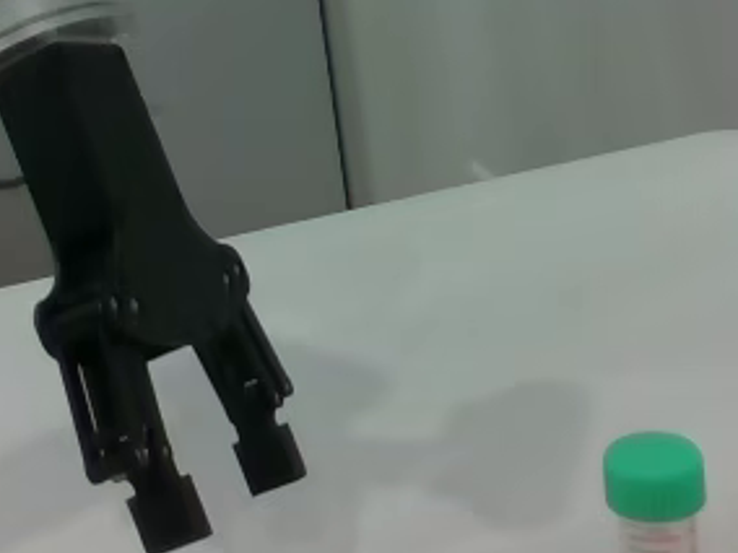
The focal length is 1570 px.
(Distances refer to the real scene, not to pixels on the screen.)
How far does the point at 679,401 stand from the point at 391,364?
0.126 meters

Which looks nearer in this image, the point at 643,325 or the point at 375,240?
the point at 643,325

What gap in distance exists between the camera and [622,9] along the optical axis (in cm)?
143.4

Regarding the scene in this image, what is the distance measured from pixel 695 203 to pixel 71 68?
0.451 m

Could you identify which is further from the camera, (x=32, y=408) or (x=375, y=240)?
(x=375, y=240)

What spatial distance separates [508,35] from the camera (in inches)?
67.29

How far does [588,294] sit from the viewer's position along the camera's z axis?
2.425 ft

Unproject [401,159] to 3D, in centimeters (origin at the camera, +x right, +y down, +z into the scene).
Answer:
(4.6, -16.3, 218.9)

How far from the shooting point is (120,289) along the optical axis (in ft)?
1.492

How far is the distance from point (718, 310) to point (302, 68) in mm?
1739

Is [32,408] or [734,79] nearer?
[32,408]

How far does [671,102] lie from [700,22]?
104mm

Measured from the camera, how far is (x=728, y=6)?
125.8 cm

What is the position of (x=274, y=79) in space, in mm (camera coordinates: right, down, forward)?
(-145, -303, 2394)

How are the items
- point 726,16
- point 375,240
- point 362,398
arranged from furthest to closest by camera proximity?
point 726,16 → point 375,240 → point 362,398

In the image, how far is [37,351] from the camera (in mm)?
738

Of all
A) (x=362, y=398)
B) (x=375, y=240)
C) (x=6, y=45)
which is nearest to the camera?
(x=6, y=45)

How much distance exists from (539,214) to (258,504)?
29.7cm

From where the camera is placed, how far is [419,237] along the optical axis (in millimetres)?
822

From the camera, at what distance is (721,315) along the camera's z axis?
706 millimetres

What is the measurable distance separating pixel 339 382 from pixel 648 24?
0.805 meters

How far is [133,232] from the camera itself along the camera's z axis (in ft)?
1.521

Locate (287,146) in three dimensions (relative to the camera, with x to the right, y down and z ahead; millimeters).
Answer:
(-128, -203, 2446)
